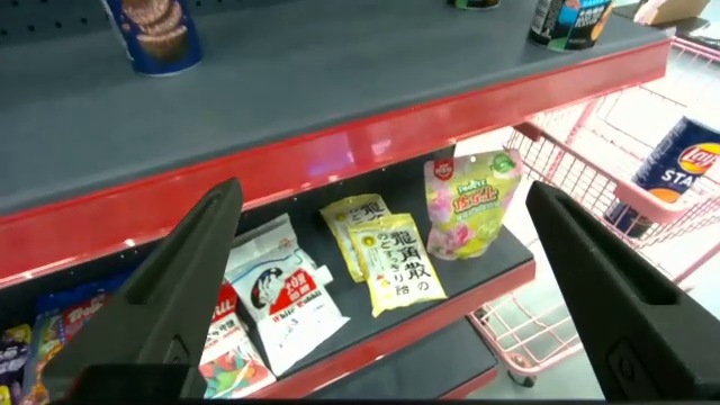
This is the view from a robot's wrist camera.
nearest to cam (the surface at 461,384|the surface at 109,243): surface at 109,243
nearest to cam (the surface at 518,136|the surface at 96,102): surface at 96,102
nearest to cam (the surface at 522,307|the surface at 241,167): surface at 241,167
